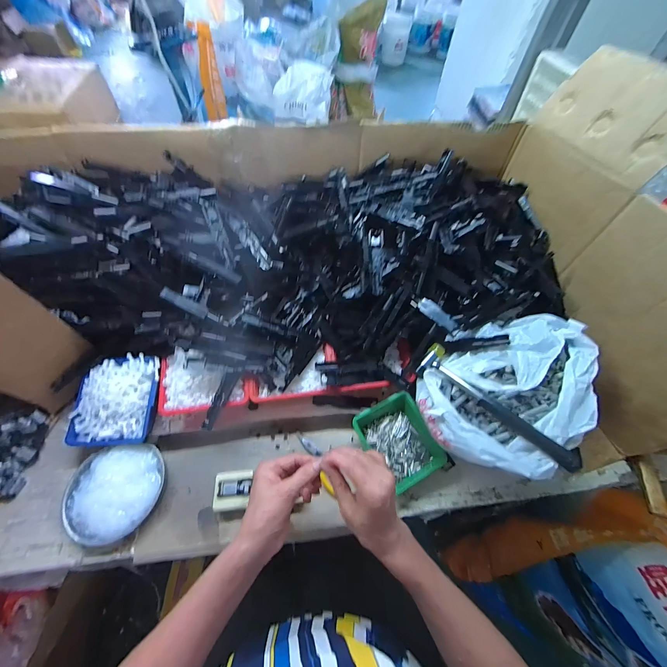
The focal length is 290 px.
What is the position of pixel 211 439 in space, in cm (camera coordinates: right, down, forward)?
(-21.3, 18.5, 50.9)

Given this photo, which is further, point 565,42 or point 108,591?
point 108,591

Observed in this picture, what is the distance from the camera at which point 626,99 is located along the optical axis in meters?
0.416

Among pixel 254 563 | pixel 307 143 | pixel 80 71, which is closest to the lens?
pixel 254 563

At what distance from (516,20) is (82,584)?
1.992m

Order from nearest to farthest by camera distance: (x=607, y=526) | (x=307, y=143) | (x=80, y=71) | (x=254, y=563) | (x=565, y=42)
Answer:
(x=254, y=563), (x=307, y=143), (x=565, y=42), (x=607, y=526), (x=80, y=71)

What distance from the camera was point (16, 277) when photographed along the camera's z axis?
406mm

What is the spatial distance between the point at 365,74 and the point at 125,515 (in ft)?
8.711

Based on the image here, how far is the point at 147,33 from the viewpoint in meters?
1.293

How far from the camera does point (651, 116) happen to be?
15.61 inches

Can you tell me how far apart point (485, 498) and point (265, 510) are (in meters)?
0.356

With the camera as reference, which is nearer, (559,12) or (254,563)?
(254,563)

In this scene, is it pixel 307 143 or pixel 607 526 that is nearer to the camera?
pixel 307 143

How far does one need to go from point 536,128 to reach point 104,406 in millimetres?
870

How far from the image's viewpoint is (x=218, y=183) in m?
0.563

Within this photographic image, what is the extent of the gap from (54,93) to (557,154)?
1.090 meters

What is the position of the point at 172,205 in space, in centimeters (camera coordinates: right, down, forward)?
(-28.1, -22.3, 51.1)

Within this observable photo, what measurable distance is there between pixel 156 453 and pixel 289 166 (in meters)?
0.547

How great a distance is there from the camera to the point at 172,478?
469 mm

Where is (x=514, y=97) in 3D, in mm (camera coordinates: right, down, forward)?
(403, -528, 652)

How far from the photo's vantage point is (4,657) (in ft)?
1.982

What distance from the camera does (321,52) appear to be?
181.3cm

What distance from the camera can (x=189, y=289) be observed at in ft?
1.670
